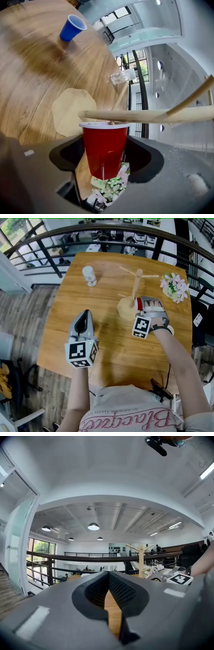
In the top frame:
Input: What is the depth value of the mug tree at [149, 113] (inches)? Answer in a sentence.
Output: Measured from the camera, the mug tree at [149, 113] is 3.2 in away.
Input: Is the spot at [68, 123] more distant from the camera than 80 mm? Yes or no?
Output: yes
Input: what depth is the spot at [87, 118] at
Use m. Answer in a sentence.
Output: Looking through the camera, the spot at [87, 118] is about 0.202 m away.
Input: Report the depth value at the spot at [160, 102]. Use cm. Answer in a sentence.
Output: Looking through the camera, the spot at [160, 102] is about 510.5 cm away.
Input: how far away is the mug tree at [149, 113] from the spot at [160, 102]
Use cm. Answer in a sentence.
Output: The distance from the spot at [160, 102] to the mug tree at [149, 113] is 722.6 cm.
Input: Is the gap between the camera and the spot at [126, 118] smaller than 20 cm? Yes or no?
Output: yes
